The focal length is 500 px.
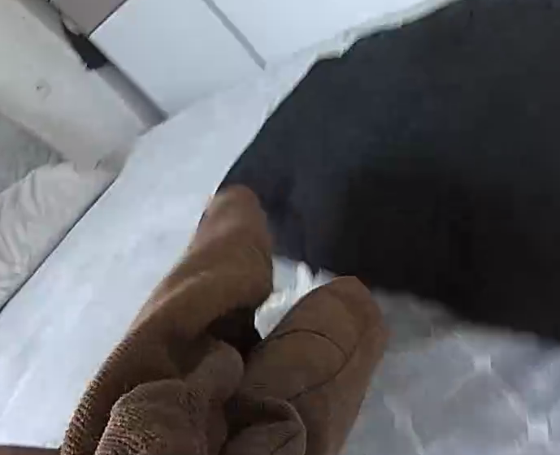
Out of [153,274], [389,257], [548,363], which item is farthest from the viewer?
[153,274]

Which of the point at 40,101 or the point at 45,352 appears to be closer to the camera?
the point at 45,352

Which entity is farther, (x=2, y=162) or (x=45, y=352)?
(x=2, y=162)

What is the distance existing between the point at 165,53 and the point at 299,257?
6.402ft

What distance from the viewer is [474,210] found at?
37.8 cm

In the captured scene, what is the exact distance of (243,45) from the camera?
6.826 feet

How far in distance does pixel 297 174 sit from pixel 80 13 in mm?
2087

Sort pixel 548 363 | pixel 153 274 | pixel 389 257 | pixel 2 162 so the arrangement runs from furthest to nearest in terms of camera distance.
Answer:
pixel 2 162, pixel 153 274, pixel 389 257, pixel 548 363

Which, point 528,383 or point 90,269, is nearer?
point 528,383

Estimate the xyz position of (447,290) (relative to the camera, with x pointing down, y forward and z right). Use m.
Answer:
(0.043, 0.383, 0.133)

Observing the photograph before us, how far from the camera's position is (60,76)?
2311 millimetres

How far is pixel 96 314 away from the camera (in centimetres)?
85.3

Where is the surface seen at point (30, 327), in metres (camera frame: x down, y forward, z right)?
(0.212, 1.052, -0.576)

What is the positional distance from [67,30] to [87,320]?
1996 mm

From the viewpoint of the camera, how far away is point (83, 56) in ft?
7.741

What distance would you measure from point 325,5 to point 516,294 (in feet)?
5.775

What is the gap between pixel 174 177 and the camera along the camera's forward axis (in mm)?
1187

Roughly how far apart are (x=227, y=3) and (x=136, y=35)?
0.502m

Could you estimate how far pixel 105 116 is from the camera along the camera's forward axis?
2.447 meters

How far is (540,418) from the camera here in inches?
11.16

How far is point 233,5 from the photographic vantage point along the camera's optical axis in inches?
76.91

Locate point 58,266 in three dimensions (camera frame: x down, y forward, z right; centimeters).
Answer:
(8.6, 127.6, -59.6)

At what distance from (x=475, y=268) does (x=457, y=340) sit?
0.194 ft
